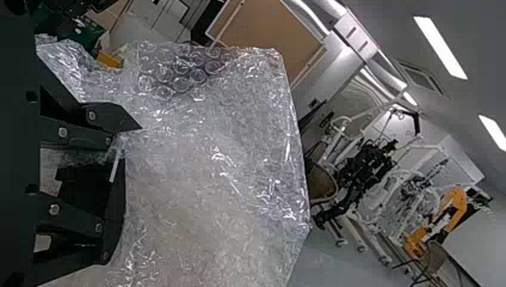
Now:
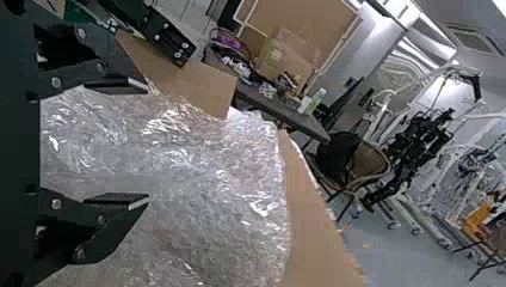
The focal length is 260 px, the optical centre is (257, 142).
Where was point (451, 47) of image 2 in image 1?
[403, 81]
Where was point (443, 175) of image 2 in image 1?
[389, 196]
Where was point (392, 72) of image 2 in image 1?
[352, 96]
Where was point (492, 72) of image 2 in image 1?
[435, 107]
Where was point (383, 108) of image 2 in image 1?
[340, 132]
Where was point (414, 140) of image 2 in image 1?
[363, 165]
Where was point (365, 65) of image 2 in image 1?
[329, 88]
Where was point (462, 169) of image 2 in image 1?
[403, 193]
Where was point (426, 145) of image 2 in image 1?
[374, 170]
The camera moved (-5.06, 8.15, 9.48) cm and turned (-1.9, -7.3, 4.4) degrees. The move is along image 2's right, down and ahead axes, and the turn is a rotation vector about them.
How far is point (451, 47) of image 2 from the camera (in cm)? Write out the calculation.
Match in image 1: (403, 81)
Lens distortion: small
With the camera's turn undone = (403, 81) rotated by (1.9, 7.3, -4.4) degrees = (446, 53)
Parallax in y = 53 − 47 = 6 px, too small to triangulate
Depth by eye ≈ 448.8 cm
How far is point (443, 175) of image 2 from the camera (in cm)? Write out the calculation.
Match in image 1: (389, 196)
Lens distortion: small
With the camera's turn undone = (389, 196) rotated by (1.9, 7.3, -4.4) degrees = (437, 179)
Parallax in x = 437 − 443 = -6 px, too small to triangulate
Depth by eye ≈ 407.8 cm
